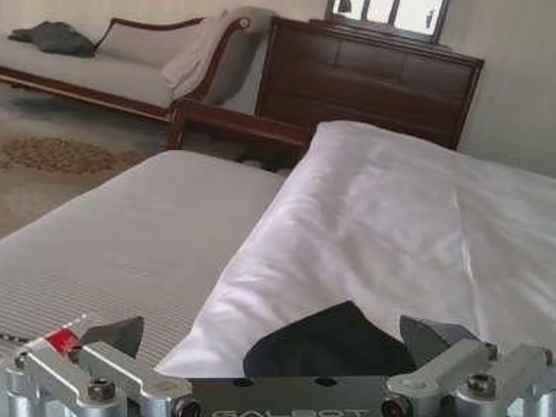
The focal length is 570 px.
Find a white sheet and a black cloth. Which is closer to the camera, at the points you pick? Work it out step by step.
White sheet: at (392, 222), depth ≈ 99.5 cm
Black cloth: at (55, 38), depth ≈ 349.0 cm
Comparison: 99.5 < 349.0
Answer: white sheet
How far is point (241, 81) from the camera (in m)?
3.526
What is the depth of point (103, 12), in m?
3.872
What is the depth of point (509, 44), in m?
3.326
